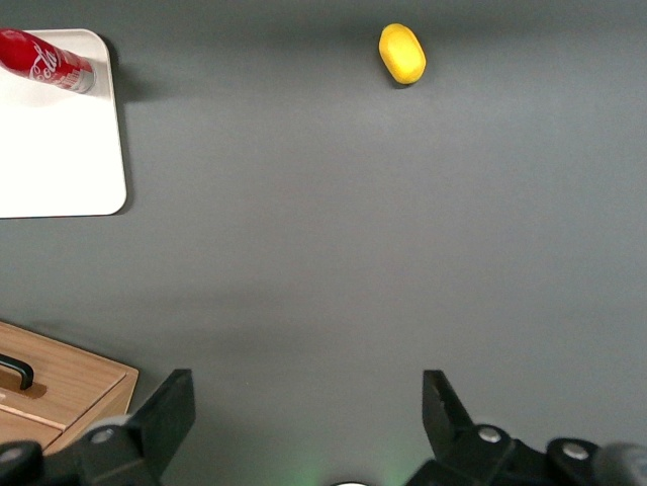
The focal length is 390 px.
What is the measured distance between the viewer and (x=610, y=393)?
2.252ft

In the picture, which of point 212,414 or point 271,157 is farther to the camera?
point 212,414

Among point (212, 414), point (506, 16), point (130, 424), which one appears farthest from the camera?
point (212, 414)

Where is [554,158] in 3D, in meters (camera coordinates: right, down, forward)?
(0.355, -0.133, 0.606)

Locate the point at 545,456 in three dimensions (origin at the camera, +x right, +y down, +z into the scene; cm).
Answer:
(5.3, 5.2, 9.5)

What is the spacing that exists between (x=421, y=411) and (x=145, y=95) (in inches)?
27.22

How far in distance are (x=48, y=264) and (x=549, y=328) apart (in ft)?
2.774

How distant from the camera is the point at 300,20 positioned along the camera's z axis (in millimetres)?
566

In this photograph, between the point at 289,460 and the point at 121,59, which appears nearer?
the point at 121,59

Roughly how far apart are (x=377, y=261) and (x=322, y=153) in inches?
7.61

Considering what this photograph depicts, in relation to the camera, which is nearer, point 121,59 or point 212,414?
point 121,59

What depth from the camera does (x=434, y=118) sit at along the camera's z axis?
594 millimetres

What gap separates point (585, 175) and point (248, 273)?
56.2cm

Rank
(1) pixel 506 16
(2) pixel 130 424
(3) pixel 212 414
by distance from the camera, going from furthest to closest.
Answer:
(3) pixel 212 414 → (1) pixel 506 16 → (2) pixel 130 424

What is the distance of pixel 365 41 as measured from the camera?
0.572 m

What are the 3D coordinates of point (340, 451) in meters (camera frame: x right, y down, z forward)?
(0.021, 0.377, 0.703)

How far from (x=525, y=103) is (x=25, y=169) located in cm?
77.8

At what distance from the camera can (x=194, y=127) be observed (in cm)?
59.3

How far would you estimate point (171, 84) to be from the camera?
58.1 cm

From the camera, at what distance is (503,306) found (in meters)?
0.652

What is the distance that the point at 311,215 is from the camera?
62.0cm

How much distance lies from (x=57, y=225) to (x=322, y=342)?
0.472m

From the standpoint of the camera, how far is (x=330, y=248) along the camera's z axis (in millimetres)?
631
